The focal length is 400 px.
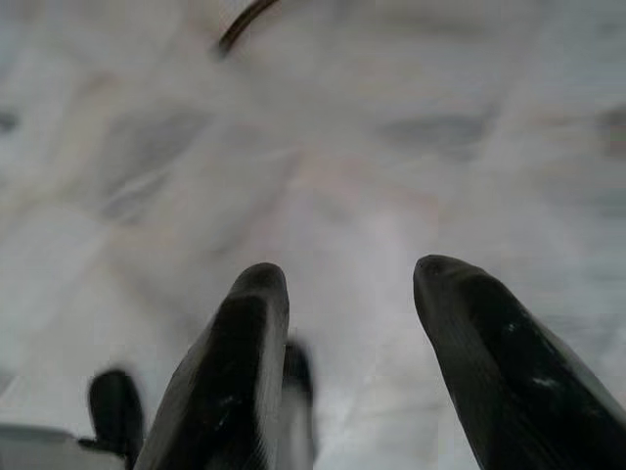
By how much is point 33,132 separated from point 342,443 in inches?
33.22

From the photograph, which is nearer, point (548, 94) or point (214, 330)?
point (214, 330)

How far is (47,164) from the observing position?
0.798 m

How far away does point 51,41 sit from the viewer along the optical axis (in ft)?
2.743

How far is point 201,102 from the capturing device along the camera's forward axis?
79.5 centimetres

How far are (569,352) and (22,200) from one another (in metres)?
0.960

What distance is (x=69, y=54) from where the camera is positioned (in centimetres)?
82.9

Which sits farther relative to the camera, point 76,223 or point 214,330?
point 76,223

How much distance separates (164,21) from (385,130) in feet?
1.694

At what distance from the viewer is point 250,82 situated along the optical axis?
2.619 feet

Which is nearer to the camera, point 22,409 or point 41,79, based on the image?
point 22,409

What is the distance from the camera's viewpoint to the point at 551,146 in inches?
31.24

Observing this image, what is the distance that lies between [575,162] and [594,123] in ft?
0.290

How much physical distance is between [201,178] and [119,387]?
0.387 metres

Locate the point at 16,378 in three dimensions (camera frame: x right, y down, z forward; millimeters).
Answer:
(-521, 250, 693)

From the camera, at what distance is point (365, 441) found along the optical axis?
2.092ft

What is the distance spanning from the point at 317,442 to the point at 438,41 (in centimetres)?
79.2

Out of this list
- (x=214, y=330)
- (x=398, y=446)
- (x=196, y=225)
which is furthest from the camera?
(x=196, y=225)

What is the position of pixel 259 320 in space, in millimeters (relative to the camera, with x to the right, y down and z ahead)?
(-9, 15, 68)

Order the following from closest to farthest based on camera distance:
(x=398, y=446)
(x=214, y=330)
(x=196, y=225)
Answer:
(x=214, y=330), (x=398, y=446), (x=196, y=225)

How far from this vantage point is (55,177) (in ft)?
2.598

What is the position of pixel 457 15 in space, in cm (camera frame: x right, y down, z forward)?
(29.6, -45.5, 81.9)

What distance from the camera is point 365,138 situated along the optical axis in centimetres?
78.5
